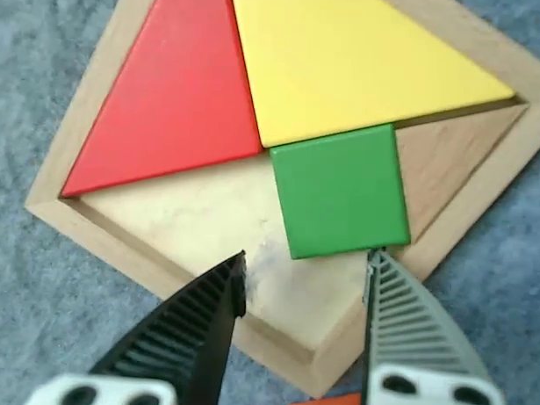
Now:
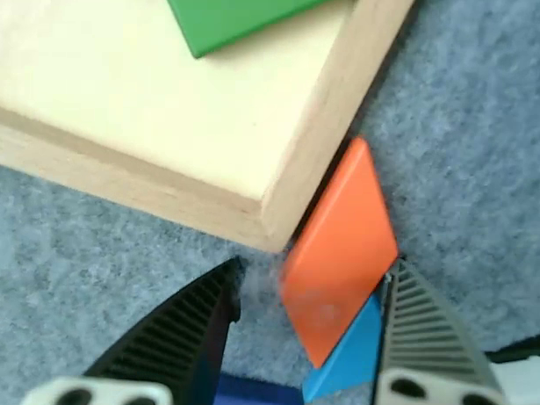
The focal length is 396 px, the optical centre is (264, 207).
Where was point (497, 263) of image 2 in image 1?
out of view
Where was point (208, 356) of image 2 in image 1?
on the gripper
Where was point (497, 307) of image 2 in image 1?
out of view
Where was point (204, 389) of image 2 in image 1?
on the gripper
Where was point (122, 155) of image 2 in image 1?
hidden
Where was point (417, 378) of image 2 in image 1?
on the gripper
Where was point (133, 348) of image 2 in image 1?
on the gripper
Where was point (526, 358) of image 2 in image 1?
out of view
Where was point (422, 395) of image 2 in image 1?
on the gripper
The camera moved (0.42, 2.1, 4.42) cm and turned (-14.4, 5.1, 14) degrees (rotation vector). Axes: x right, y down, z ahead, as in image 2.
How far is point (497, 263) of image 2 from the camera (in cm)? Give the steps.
Same point in image 1: out of view, so can't triangulate
Depth by eye ≈ 12.1 cm
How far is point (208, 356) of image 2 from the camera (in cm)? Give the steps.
Same point in image 1: it moves with the camera, so can't triangulate
Depth by eye ≈ 9.7 cm
